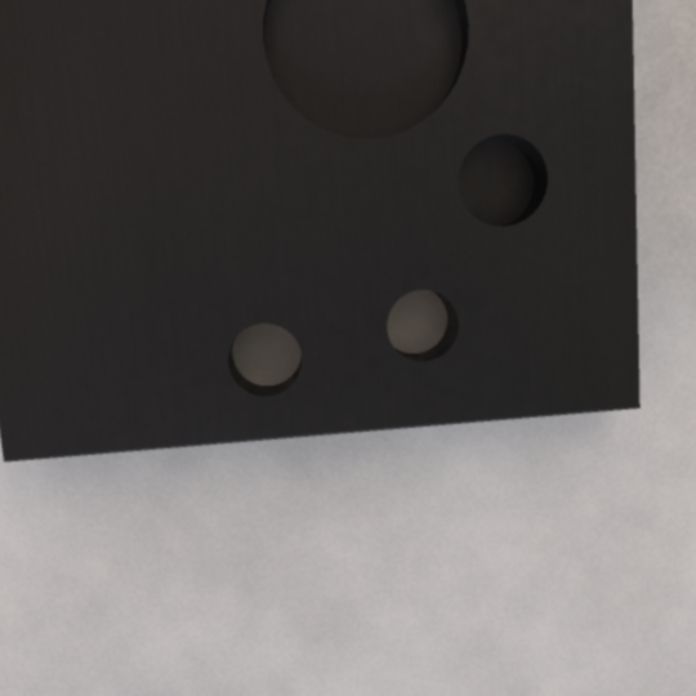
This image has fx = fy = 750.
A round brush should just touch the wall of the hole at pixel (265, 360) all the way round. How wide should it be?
12 mm.
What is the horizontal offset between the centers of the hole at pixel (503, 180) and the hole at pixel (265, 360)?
50 mm.
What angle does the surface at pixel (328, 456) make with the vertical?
90°.
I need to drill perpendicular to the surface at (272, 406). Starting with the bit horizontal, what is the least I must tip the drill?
90°.
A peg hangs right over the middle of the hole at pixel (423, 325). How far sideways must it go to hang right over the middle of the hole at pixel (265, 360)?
27 mm.
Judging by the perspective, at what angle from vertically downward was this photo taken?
9°.
